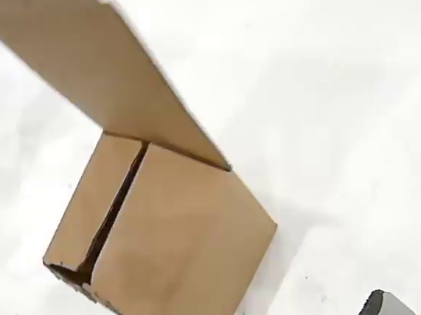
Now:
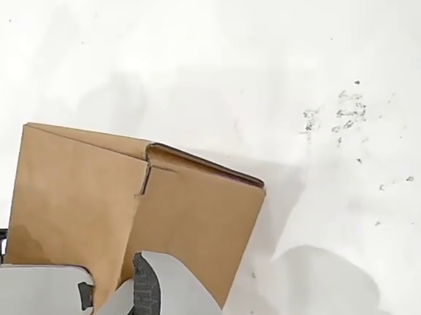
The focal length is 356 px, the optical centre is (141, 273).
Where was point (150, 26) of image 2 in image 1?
[306, 61]
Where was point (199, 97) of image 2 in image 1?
[341, 146]
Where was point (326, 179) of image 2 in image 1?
out of view
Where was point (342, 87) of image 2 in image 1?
out of view
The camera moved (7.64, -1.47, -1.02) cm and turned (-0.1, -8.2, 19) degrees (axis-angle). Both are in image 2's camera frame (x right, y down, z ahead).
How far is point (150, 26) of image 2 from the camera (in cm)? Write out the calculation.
In image 1: (306, 61)
Lens distortion: too large to triangulate
Depth ≈ 20.2 cm
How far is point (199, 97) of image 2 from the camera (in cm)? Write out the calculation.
In image 1: (341, 146)
Lens distortion: too large to triangulate
Depth ≈ 18.1 cm
